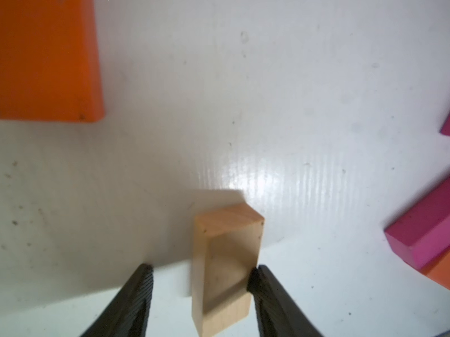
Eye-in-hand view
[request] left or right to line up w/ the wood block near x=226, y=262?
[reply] Confirmed: right.
